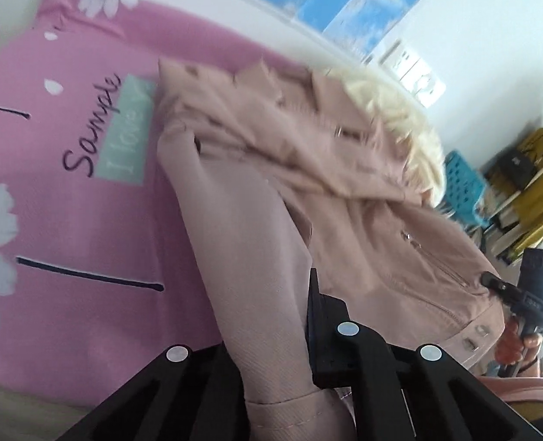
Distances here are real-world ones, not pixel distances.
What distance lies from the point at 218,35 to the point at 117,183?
0.389 meters

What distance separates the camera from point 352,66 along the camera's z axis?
544 millimetres

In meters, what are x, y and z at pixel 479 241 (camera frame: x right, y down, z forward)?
(1.055, 0.122, 1.057)

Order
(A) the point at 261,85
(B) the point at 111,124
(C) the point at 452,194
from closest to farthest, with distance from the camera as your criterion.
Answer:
1. (B) the point at 111,124
2. (A) the point at 261,85
3. (C) the point at 452,194

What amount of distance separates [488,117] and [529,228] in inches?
21.80

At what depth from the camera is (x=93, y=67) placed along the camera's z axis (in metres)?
0.261

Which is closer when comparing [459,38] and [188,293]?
[188,293]

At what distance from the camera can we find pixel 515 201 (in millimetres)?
873

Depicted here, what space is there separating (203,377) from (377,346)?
0.054 metres

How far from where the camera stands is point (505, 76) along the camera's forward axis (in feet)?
1.862

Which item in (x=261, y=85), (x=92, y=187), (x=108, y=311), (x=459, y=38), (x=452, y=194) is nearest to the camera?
(x=108, y=311)

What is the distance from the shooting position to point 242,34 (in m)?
0.443

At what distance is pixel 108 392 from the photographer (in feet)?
0.389

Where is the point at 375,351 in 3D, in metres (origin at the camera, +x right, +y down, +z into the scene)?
(0.029, 0.039, 0.067)

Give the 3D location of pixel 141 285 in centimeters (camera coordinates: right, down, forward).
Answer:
(-9.7, 4.8, 17.6)

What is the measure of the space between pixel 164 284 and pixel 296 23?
0.533m

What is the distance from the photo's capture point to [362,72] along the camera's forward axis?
55.9 cm

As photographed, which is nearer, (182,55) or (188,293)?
(188,293)

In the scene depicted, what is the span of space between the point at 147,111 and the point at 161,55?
244mm

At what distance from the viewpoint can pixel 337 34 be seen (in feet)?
1.544

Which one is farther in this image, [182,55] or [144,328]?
[182,55]

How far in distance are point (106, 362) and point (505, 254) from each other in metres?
1.468

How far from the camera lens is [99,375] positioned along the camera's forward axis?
0.400 ft
